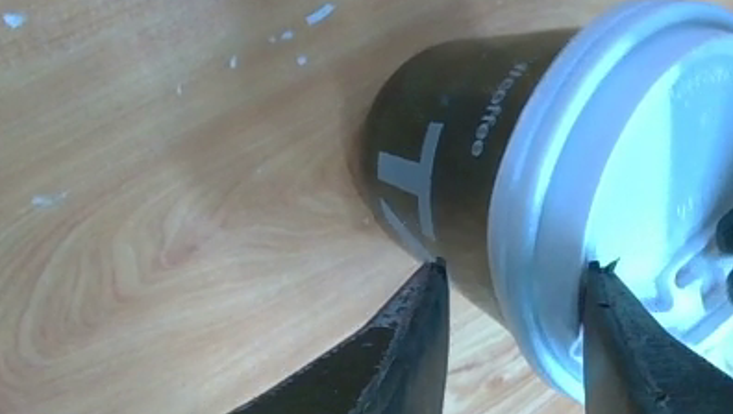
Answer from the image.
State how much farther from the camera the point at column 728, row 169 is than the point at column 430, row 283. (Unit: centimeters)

2

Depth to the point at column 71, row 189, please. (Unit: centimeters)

20

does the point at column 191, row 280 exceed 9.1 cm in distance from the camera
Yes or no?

yes

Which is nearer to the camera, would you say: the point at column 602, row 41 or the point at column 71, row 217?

point at column 602, row 41

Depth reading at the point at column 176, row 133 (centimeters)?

21

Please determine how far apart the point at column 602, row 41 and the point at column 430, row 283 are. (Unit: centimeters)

6

